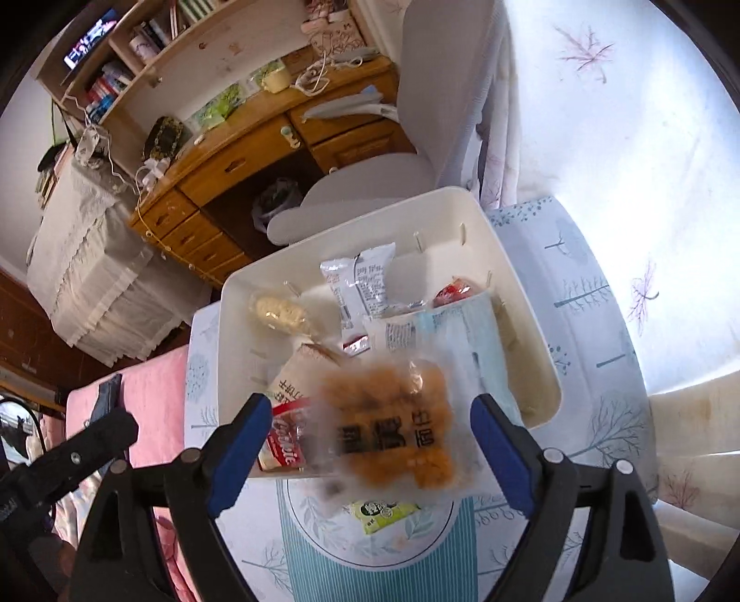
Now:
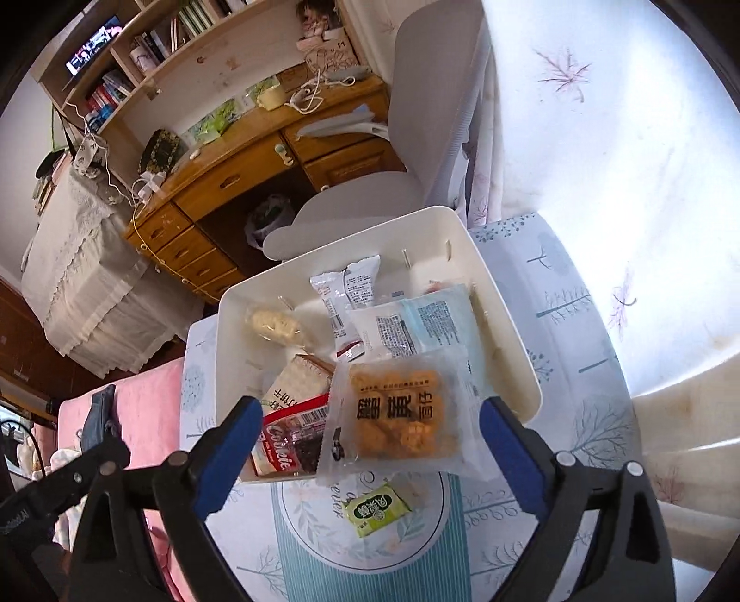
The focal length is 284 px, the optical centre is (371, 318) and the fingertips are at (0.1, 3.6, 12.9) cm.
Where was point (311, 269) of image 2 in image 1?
[318, 253]
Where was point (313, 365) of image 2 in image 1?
[320, 354]
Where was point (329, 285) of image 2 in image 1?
[339, 272]
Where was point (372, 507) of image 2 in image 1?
[380, 504]
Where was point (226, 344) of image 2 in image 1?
[230, 332]
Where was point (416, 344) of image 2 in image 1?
[427, 337]
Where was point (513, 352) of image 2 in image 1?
[532, 343]
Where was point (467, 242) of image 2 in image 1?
[484, 226]
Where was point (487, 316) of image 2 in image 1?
[504, 305]
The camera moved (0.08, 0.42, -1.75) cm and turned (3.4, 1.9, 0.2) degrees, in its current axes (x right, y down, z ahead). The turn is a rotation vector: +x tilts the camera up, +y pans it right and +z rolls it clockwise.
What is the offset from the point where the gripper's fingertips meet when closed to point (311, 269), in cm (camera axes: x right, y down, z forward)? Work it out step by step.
Match in image 1: (318, 253)
Lens distortion: small
Without the rotation = (318, 253) rotated by (-3.4, -1.9, -0.2) degrees = (309, 270)
Shift in x = 309 - 311 = -2 px, too small to triangulate
Depth ≈ 33.6 cm
Right of the camera ≈ -7.3 cm
Down from the camera ≈ -6.0 cm
From the fingertips = (right, down, depth) - fingertips = (-7.3, -6.0, 33.6) - (0.1, 3.6, 12.9) = (-7.4, -9.6, 20.7) cm
Between the fingers? no
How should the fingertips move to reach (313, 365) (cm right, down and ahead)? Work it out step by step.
Match in image 1: (320, 354)
Lens distortion: small
Without the rotation = (320, 354) rotated by (-3.4, -1.9, -0.2) degrees = (310, 372)
Shift in y = 372 - 365 = 7 px, too small to triangulate
Depth ≈ 32.3 cm
Right of the camera ≈ -6.8 cm
Down from the camera ≈ 5.4 cm
From the fingertips = (right, down, depth) - fingertips = (-6.8, 5.4, 32.3) - (0.1, 3.6, 12.9) = (-6.9, 1.8, 19.4) cm
Between the fingers? no
